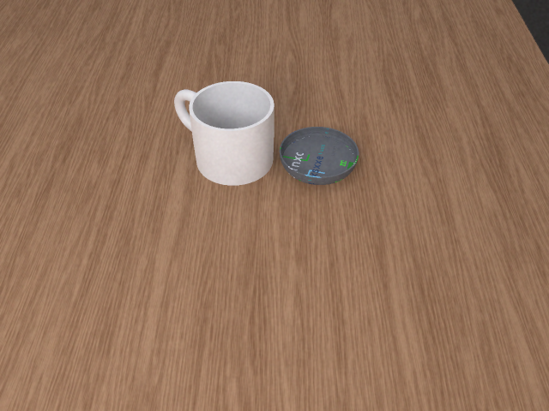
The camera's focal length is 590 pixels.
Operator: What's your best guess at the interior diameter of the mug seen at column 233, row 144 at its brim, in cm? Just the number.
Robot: 6.8
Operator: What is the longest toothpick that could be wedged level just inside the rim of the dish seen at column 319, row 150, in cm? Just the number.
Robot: 7.1
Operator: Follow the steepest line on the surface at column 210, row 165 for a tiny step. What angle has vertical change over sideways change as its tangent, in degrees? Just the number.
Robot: 89
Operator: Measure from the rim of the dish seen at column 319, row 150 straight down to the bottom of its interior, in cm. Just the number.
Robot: 0.9
